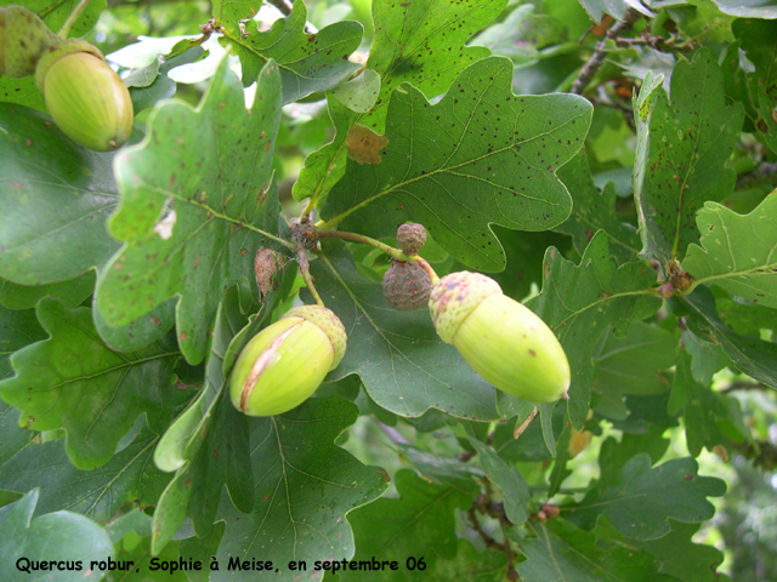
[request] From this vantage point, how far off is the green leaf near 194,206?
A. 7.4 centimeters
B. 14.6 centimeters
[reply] B. 14.6 centimeters
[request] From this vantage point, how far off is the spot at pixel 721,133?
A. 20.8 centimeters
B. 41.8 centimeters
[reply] A. 20.8 centimeters
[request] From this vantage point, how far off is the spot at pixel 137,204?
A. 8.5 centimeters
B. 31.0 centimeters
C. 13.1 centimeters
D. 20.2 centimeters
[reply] C. 13.1 centimeters
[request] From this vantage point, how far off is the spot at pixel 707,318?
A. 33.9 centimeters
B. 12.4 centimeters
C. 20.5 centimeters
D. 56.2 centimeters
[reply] C. 20.5 centimeters
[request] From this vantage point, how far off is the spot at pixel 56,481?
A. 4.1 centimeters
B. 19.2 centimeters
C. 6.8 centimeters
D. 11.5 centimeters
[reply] B. 19.2 centimeters
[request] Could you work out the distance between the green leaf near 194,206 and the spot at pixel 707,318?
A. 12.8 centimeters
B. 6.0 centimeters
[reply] A. 12.8 centimeters
